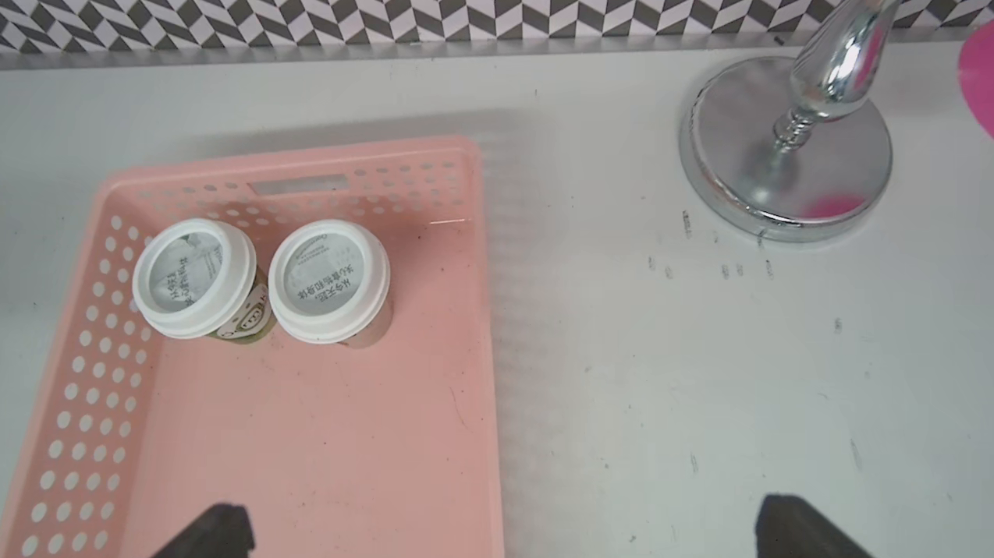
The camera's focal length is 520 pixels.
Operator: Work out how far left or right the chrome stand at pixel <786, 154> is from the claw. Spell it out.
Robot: Twenty-three centimetres right
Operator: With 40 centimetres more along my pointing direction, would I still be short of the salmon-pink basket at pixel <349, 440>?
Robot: No
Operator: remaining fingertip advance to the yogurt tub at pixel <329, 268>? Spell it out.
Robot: Twenty-one centimetres
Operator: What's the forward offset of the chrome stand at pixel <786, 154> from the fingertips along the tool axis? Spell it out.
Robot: Thirty-one centimetres
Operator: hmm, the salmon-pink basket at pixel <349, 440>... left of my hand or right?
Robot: Left
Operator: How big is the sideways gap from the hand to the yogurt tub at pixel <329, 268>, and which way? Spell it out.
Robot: Nine centimetres left
